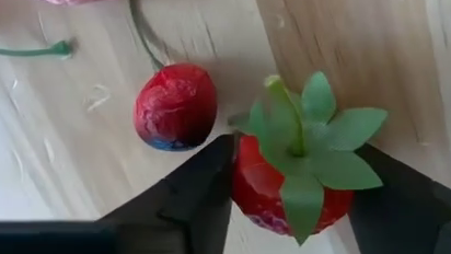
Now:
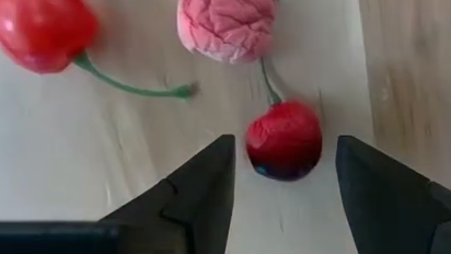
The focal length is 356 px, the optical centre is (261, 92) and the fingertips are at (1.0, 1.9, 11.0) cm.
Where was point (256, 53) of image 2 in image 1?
out of view
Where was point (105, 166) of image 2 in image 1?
[10, 136]
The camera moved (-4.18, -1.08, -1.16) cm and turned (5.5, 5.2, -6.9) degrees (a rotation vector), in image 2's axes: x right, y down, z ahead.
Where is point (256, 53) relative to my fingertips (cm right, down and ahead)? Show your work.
Match in image 1: out of view, so can't triangulate
Depth: about 9.1 cm
Right of the camera = (x - centre x) * depth / focal length = (256 - 261) * 9.1 / 356 = -0.1 cm
Down from the camera = (y - centre y) * depth / focal length = (53 - 92) * 9.1 / 356 = -1.0 cm
From the fingertips = (right, down, depth) - fingertips = (-0.1, -1.0, 9.1) - (1.0, 1.9, 11.0) = (-1.1, -2.9, -1.9) cm
If I closed now, would that point be between the fingertips? no
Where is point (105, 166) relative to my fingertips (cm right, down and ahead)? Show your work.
Match in image 1: (10, 136)
Lens distortion: small
Without the rotation = (10, 136) rotated by (-5.5, -5.2, 6.9) degrees = (-52, 140)
Shift in x = -52 - 105 = -157 px
Pixels from centre = -52 - 261 = -313 px
Depth = (focal length * move right - pixels from centre * move ahead) / shift = (356 * (-4.18) - (-313) * (-1.16)) / (-157) = (-1488.08 - 363.08) / (-157) = -1851.16 / (-157) = 11.8 cm
Right of the camera = (x - centre x) * depth / focal length = (105 - 261) * 11.8 / 356 = -5.2 cm
Down from the camera = (y - centre y) * depth / focal length = (166 - 92) * 11.8 / 356 = 2.5 cm
From the fingertips = (right, down, depth) - fingertips = (-5.2, 2.5, 11.8) - (1.0, 1.9, 11.0) = (-6.2, 0.6, 0.8) cm
If I closed now, would that point be between the fingertips? no
